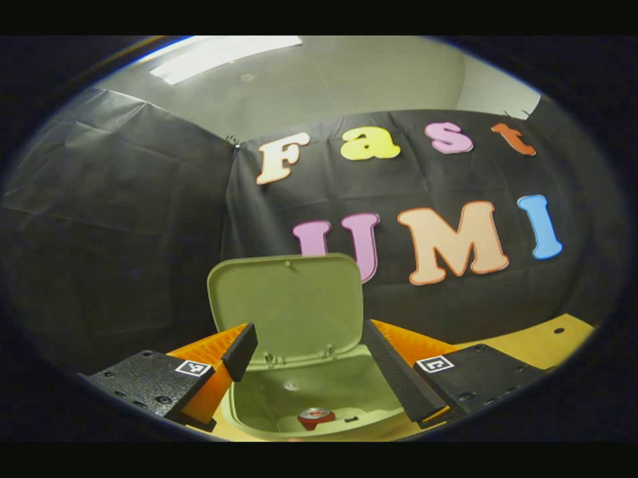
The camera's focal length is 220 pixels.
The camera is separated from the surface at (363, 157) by 765 millimetres.
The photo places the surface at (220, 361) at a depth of 81 millimetres.
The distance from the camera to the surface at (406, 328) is 609 millimetres.
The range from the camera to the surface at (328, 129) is 894 millimetres.
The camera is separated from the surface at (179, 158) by 670 millimetres.
